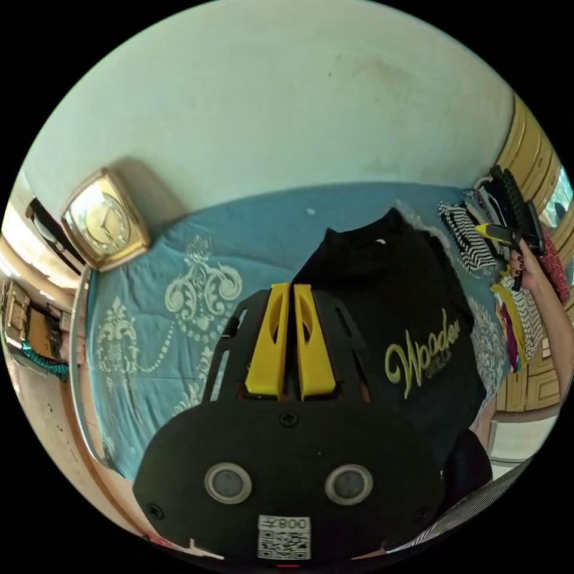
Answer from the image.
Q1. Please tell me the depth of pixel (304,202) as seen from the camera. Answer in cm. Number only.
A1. 53.2

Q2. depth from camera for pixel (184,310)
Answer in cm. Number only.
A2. 40.4

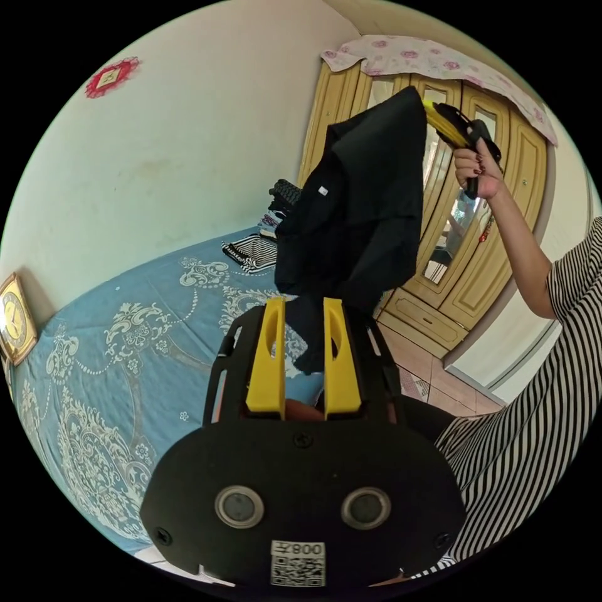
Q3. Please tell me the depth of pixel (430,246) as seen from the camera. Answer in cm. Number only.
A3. 98.5

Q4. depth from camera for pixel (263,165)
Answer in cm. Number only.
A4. 103.6

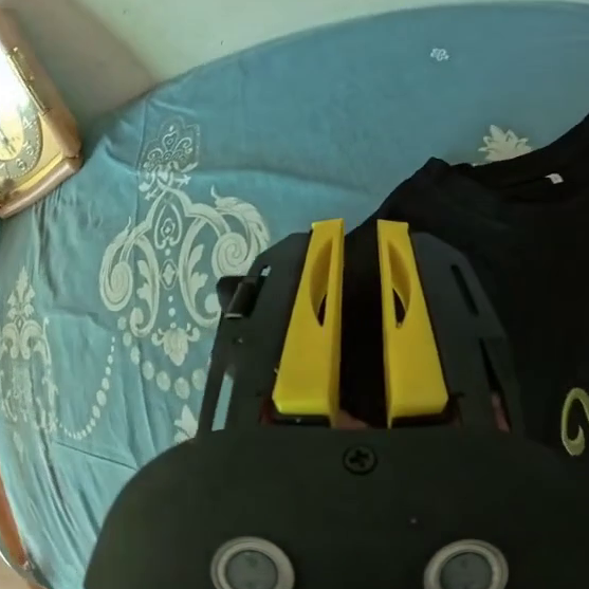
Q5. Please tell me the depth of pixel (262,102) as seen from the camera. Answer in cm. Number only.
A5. 33.0

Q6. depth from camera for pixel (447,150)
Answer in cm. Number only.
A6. 24.5

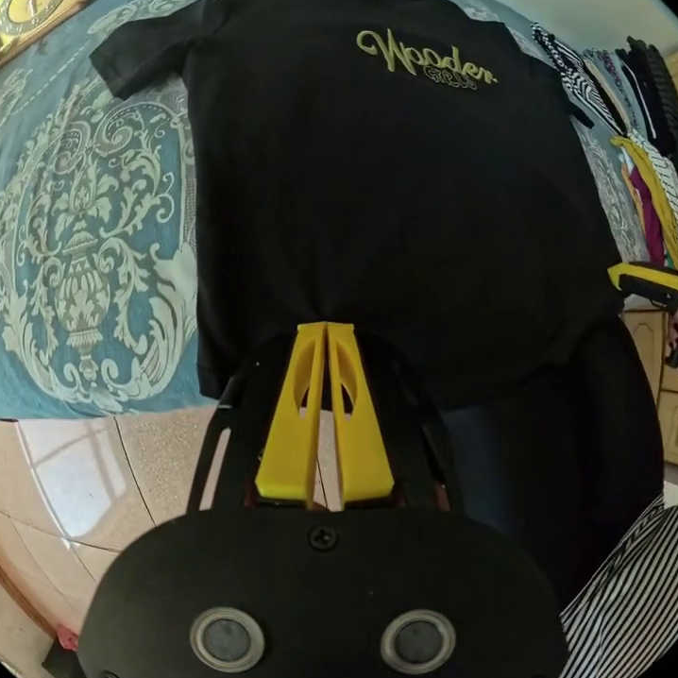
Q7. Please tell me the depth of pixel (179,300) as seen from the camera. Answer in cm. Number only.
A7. 18.3

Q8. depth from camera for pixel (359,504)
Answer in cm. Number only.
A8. 6.2

